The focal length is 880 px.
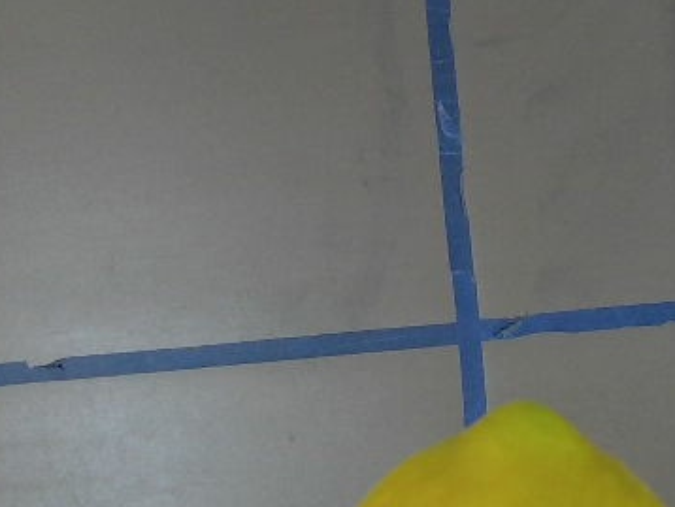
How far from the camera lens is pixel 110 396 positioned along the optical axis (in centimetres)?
38.9

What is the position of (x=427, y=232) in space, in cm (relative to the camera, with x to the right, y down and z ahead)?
(3.7, -0.9, 36.4)

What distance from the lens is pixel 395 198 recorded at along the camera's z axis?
36.3cm

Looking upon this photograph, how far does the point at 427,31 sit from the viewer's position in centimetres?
35.0

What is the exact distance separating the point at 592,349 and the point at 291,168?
0.487 feet

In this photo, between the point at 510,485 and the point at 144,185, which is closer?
the point at 510,485

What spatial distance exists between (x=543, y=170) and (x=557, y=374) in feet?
0.288

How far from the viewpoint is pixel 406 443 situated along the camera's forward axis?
38.1 centimetres

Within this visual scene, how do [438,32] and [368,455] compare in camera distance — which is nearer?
[438,32]

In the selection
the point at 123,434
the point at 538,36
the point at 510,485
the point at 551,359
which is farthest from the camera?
the point at 123,434

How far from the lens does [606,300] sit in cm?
36.1

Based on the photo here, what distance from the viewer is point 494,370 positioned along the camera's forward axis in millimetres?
371

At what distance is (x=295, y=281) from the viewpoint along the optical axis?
0.373m

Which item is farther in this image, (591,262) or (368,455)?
(368,455)

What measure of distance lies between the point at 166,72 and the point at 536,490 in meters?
0.273

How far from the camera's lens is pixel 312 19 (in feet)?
1.159

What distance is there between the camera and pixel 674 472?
1.219 feet

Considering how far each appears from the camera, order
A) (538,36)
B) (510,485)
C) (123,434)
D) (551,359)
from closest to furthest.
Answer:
(510,485)
(538,36)
(551,359)
(123,434)

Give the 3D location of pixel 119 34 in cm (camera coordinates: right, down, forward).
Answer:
(-8.6, -8.7, 36.2)

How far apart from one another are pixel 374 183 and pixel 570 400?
126 mm

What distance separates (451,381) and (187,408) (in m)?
0.115

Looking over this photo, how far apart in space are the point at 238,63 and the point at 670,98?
175mm

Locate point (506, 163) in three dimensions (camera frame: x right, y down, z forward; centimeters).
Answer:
(6.9, -3.7, 35.6)
